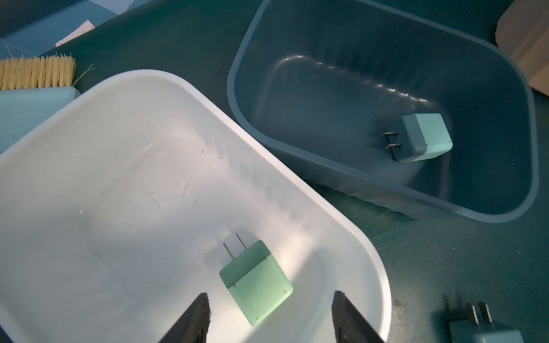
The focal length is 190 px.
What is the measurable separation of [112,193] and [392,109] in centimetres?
29.6

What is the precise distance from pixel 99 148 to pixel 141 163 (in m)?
0.03

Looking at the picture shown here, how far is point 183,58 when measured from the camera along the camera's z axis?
0.22 meters

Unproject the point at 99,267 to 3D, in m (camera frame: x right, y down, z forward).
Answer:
(-0.139, 0.064, 0.155)

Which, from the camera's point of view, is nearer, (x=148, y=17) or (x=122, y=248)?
(x=122, y=248)

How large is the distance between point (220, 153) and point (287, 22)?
0.436 ft

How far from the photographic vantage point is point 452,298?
0.570 ft

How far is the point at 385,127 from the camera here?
211 millimetres

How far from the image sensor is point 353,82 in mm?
222

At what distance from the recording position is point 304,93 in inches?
8.40

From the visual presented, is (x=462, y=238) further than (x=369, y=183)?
Yes

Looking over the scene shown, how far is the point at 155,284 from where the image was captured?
0.517 ft

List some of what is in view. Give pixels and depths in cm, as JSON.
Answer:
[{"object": "white storage box", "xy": [350, 225], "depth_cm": 11.5}, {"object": "blue storage box", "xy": [237, 97], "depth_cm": 14.2}, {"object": "blue plug", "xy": [425, 137], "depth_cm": 18.4}]

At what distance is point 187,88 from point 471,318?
29.8 cm

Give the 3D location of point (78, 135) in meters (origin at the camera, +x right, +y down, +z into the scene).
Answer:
(-0.135, -0.032, 0.135)

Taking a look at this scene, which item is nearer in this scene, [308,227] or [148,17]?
[308,227]

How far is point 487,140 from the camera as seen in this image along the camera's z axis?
18.4cm

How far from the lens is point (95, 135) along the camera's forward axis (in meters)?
0.14
